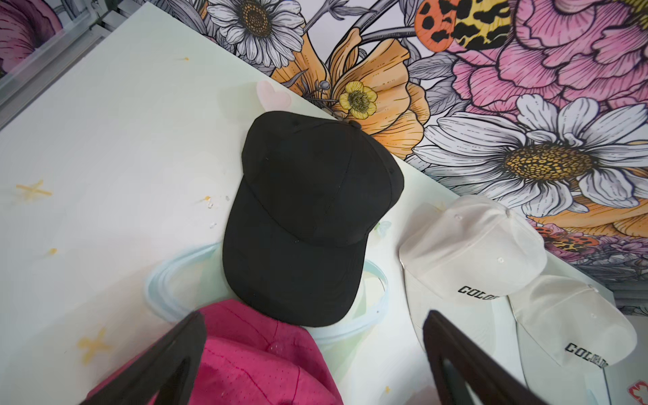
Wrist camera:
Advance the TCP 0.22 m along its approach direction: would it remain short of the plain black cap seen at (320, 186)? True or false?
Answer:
False
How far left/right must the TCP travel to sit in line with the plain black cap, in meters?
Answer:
Right 0.004 m
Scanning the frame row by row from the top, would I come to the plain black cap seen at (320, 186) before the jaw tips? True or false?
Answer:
True
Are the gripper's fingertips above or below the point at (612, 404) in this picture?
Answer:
Above
